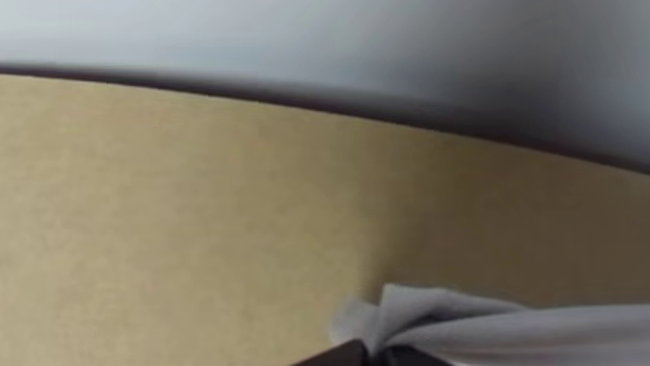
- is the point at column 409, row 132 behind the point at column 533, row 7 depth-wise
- Yes.
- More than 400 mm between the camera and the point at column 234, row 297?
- No.
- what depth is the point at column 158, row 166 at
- 189 mm.
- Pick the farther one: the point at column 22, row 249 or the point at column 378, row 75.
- The point at column 378, row 75.
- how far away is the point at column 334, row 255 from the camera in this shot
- 187 mm.
